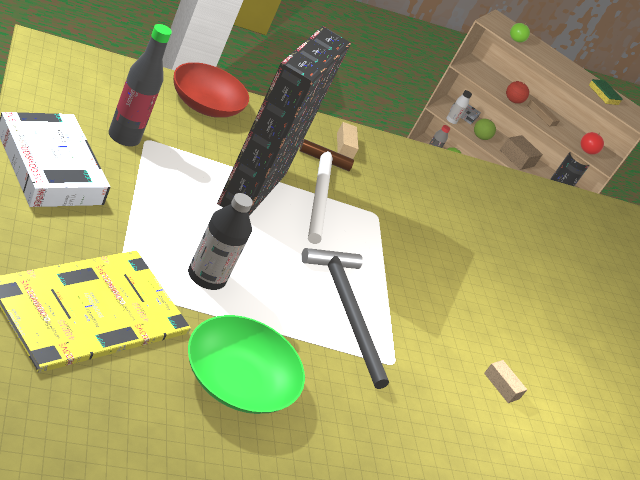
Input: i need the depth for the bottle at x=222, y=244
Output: It's 1.51 m away.
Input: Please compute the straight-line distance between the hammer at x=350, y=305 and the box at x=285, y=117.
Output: I get 0.33 m.
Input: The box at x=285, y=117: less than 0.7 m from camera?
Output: no
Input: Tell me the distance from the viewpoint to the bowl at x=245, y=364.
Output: Depth: 1.47 m.
